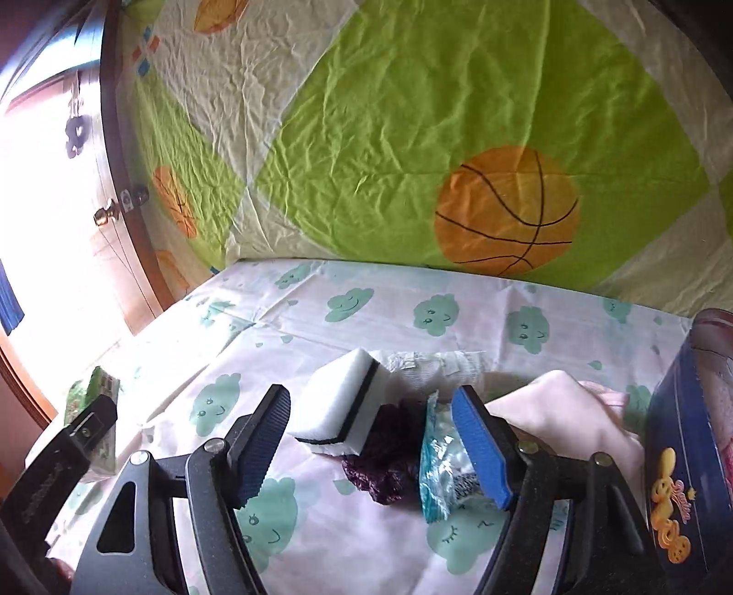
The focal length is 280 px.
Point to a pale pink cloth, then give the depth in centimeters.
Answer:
[563,412], 11.1 centimeters

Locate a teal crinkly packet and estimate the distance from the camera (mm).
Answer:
[439,466], 106 mm

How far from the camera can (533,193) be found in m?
0.20

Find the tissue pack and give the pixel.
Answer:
(92, 389)

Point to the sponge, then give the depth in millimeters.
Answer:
(341, 405), 137 millimeters

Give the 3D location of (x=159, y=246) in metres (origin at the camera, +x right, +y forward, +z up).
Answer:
(-0.567, 0.587, 0.185)

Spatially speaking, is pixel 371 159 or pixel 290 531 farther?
pixel 371 159

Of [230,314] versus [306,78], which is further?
[230,314]

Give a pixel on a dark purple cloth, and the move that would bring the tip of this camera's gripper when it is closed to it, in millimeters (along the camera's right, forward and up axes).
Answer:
[390, 462], offset (9, 1, -39)

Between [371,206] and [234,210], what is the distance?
0.743 feet

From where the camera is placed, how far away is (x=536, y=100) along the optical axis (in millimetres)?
147

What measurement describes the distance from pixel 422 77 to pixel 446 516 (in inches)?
11.89

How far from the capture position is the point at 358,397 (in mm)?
142

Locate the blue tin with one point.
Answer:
[678,471]

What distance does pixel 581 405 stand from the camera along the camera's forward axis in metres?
0.11

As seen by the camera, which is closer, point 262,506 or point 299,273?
point 262,506

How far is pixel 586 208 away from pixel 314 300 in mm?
308

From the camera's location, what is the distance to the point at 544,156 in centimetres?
17.7

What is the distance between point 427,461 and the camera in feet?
0.37

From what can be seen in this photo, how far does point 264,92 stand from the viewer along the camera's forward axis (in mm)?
233

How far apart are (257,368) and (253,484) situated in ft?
0.60

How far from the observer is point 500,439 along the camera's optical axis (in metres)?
0.07

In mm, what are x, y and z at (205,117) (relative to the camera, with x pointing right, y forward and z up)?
(-237, 279, 285)
